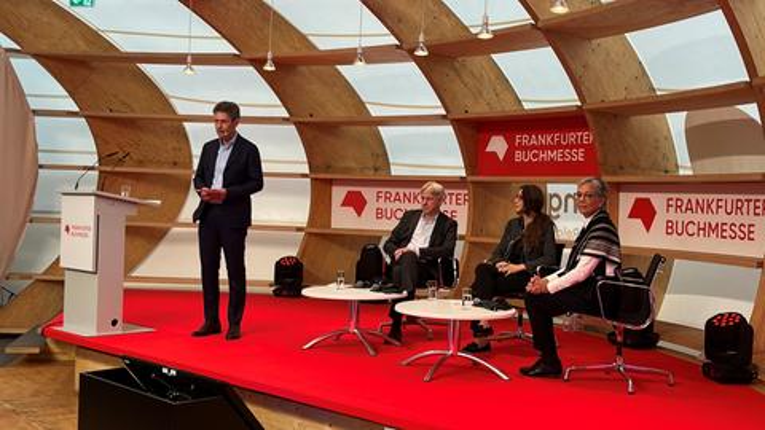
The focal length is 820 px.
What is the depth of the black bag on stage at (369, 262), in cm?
629.3
